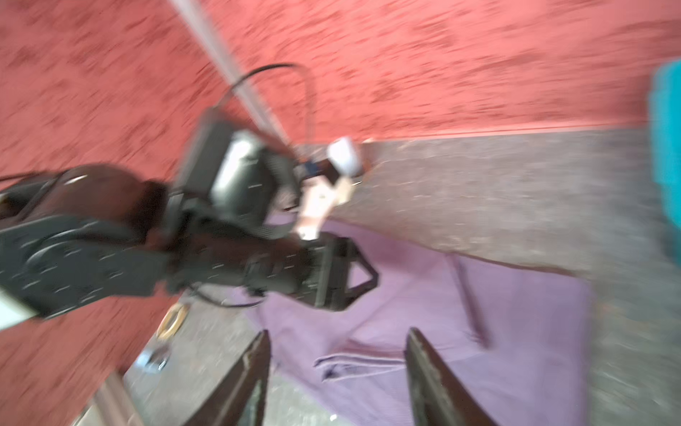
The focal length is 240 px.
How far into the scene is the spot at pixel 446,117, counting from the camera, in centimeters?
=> It's 54.8 centimeters away.
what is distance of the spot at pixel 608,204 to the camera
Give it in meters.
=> The depth is 0.342 meters.
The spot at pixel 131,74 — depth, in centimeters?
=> 53.2 centimeters, roughly.
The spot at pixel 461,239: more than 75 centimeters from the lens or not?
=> no
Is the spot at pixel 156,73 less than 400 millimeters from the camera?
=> no
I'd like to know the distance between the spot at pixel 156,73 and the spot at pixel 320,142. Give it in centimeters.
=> Close to 45.4 centimeters.
